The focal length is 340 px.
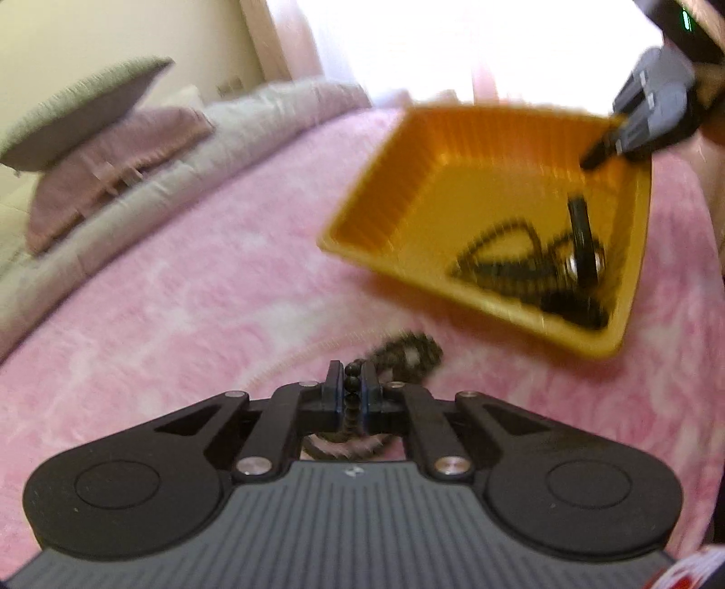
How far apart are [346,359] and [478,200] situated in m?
0.200

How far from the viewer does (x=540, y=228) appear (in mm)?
262

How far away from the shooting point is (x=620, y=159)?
0.210 m

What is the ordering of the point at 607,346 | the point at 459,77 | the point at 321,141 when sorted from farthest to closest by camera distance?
1. the point at 459,77
2. the point at 321,141
3. the point at 607,346

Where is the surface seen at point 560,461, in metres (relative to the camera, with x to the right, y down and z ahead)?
(0.043, 0.037, 0.054)

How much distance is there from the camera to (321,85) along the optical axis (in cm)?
80.1

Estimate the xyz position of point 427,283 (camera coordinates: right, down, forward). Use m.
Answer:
(0.052, -0.002, 0.234)

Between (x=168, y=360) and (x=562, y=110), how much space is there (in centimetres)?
44.3

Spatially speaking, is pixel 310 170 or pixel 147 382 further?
pixel 310 170

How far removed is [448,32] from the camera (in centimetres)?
98.5

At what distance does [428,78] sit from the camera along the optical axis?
3.931 ft

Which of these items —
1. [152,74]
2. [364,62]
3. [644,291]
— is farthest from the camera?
[364,62]

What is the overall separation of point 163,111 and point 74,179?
24.6 cm

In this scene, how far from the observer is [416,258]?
0.319m

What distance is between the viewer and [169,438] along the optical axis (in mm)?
63

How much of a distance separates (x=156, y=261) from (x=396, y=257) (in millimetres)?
382

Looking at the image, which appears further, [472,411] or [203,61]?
[203,61]

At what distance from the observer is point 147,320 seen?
358 mm

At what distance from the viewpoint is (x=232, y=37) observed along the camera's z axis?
5.236 feet

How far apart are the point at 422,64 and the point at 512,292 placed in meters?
1.348

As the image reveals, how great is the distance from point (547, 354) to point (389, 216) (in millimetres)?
209

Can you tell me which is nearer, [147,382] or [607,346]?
[607,346]

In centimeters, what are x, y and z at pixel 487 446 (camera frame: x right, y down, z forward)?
(3.1, 3.7, 6.8)
